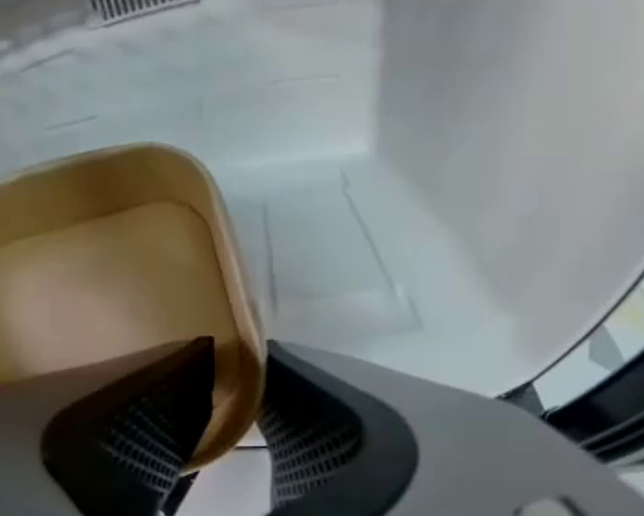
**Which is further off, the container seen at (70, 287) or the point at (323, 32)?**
the point at (323, 32)

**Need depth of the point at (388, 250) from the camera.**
approx. 7.0 inches

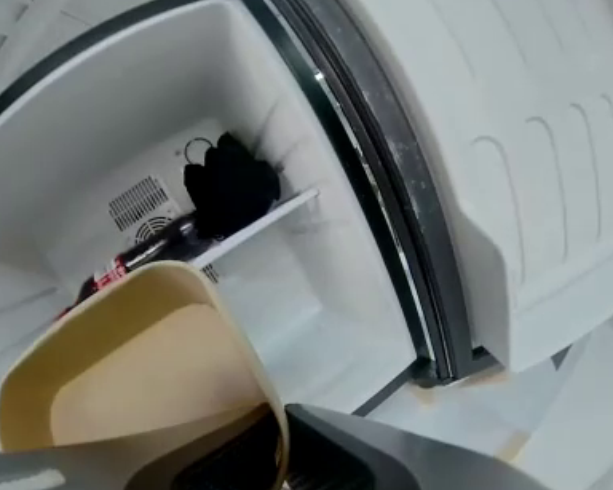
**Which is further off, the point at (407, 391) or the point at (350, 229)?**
the point at (407, 391)

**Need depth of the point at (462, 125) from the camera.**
approx. 5.8 inches

